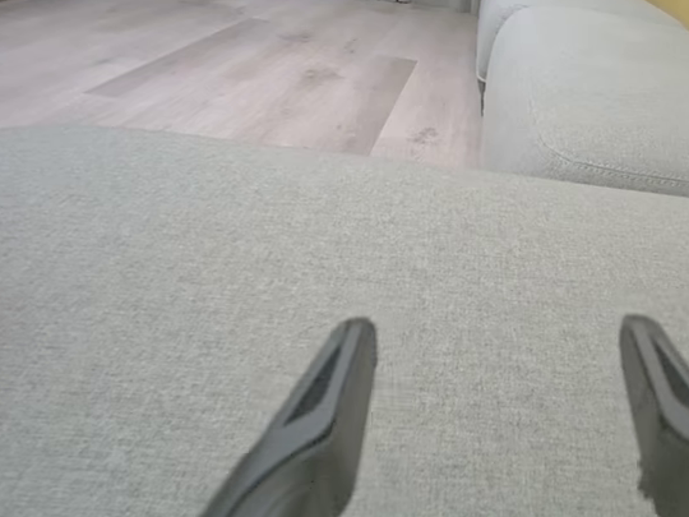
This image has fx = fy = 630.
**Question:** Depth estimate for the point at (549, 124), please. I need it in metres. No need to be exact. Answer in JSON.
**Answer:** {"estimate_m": 0.68}

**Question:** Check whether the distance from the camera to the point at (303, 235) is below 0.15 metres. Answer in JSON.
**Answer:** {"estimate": false}

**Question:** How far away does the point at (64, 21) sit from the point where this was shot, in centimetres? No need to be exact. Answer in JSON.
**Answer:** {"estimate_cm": 236}

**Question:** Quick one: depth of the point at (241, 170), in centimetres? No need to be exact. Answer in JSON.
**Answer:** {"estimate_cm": 41}

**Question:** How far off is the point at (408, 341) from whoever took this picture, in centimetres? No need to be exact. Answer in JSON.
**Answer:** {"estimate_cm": 25}

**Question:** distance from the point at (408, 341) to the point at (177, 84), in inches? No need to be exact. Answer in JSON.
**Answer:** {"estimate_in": 68}

